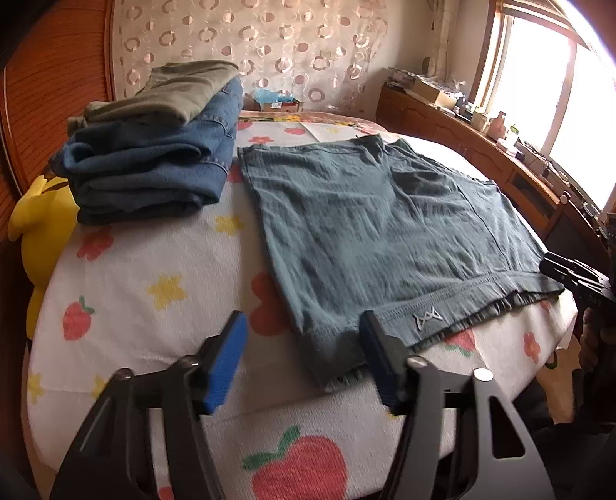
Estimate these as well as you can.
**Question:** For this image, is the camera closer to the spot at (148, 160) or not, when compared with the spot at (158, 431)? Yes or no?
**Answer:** No.

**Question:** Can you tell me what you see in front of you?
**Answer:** A greyish garment is spread out on a fruit-patterned cloth beside a stack of clothes, with a patterned curtain, a wooden cabinet and a bright window in the background.

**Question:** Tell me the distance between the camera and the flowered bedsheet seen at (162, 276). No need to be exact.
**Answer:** 139 mm.

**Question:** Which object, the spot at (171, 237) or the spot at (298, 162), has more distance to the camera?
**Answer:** The spot at (298, 162).

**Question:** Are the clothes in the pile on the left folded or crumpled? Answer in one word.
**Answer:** Folded

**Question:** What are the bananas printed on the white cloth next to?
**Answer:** They're red strawberry-like fruits, not bananas.

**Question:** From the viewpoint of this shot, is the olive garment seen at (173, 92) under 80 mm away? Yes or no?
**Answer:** No.

